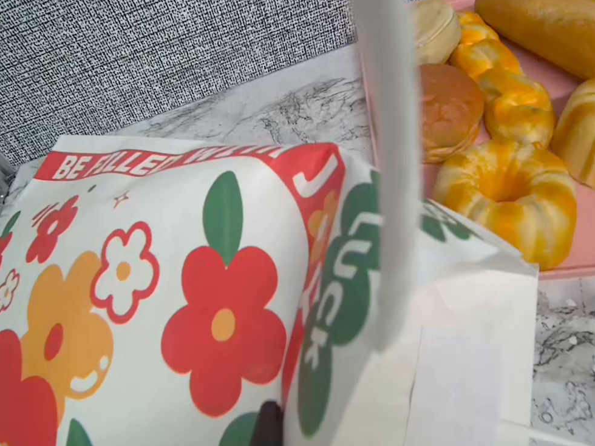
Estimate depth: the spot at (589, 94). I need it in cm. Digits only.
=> 30.0
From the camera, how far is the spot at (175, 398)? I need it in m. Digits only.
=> 0.119
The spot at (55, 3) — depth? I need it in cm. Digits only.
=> 44.4
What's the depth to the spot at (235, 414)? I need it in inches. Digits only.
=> 4.3
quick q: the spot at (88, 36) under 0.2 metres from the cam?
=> no
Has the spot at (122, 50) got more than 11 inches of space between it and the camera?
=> yes
